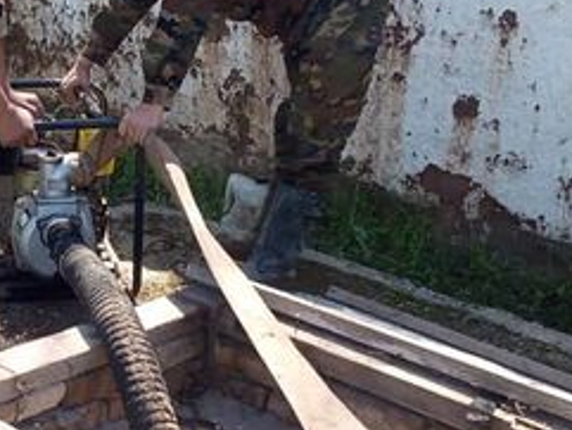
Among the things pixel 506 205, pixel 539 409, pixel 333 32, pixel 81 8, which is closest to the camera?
pixel 539 409

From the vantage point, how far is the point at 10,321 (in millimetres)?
4186

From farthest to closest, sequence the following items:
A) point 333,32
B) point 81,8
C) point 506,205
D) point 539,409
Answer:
point 81,8
point 506,205
point 333,32
point 539,409

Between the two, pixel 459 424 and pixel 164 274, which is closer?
pixel 459 424

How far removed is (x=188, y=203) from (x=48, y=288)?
2.54 feet

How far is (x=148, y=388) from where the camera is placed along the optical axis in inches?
124

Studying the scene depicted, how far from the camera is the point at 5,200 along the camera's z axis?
13.7 ft

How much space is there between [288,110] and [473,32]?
103cm

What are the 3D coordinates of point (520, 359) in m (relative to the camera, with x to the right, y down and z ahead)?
(0.80, 0.50, 3.97)

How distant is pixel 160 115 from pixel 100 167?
302 mm

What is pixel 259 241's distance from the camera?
4869mm

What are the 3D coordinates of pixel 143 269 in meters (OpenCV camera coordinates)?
(-0.65, 0.25, 4.92)

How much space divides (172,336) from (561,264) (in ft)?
7.19

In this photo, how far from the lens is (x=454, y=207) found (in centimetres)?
547

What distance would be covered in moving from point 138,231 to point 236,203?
1.08 meters

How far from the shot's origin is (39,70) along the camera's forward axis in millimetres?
7136

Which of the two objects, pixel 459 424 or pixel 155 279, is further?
pixel 155 279

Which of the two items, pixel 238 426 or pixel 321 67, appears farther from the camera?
pixel 321 67

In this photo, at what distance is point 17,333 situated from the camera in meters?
4.10

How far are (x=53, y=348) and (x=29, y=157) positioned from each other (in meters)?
0.92

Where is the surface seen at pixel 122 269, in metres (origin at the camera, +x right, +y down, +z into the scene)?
(-0.70, 0.24, 4.63)

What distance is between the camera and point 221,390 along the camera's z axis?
387cm

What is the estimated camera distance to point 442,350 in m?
3.45
